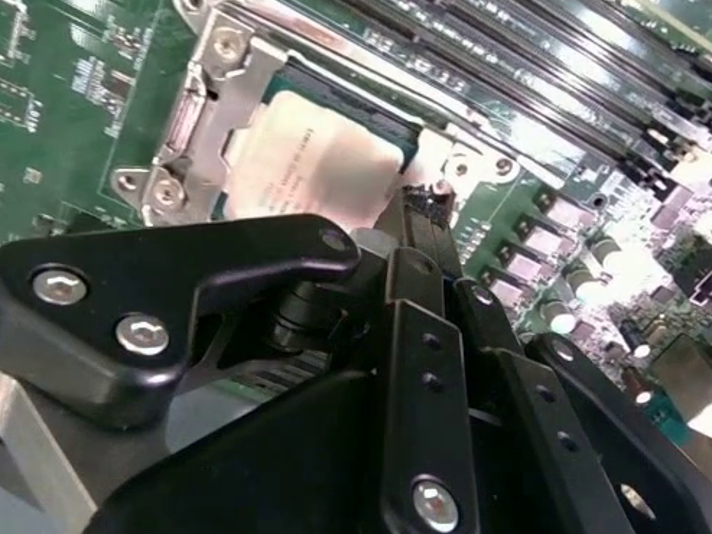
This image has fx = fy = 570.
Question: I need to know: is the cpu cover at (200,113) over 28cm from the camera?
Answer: Nope

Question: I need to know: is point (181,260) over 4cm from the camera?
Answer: Yep

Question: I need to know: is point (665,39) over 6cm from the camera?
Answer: Yep

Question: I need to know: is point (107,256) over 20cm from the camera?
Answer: Nope

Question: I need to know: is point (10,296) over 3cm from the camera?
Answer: Yep

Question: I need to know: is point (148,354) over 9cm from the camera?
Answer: Nope

